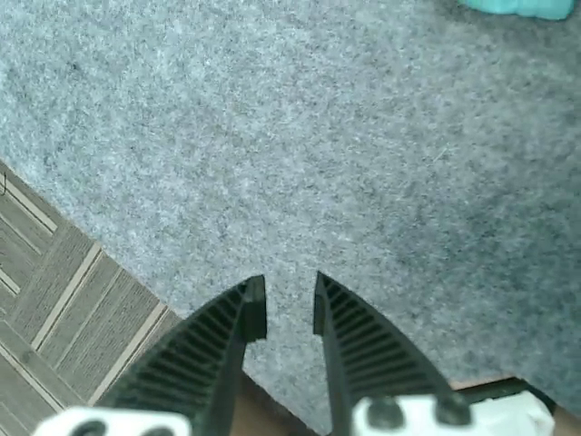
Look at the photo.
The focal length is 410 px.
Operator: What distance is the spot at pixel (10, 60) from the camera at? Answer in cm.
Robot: 23.7
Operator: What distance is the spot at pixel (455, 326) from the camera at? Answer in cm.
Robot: 18.6
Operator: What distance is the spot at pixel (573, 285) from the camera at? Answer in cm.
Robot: 17.0
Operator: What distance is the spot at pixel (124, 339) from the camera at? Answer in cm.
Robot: 106.8
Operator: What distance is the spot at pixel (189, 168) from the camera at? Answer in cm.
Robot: 21.5
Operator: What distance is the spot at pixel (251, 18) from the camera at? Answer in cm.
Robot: 19.5
